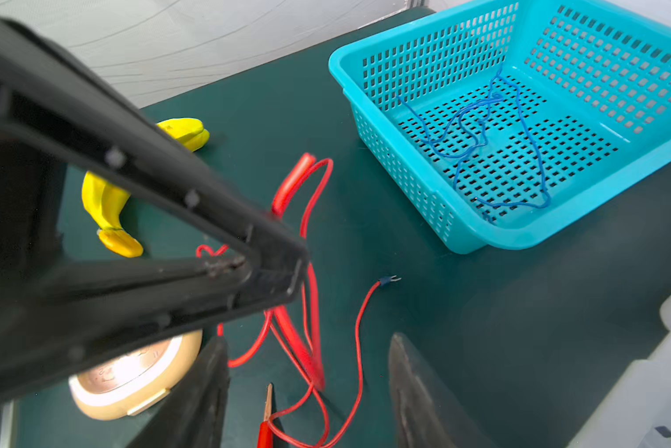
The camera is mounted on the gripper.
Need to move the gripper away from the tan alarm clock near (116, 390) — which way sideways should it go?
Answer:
right
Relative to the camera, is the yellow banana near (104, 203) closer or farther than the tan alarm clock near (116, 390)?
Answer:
farther
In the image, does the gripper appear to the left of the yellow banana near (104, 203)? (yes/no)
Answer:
No
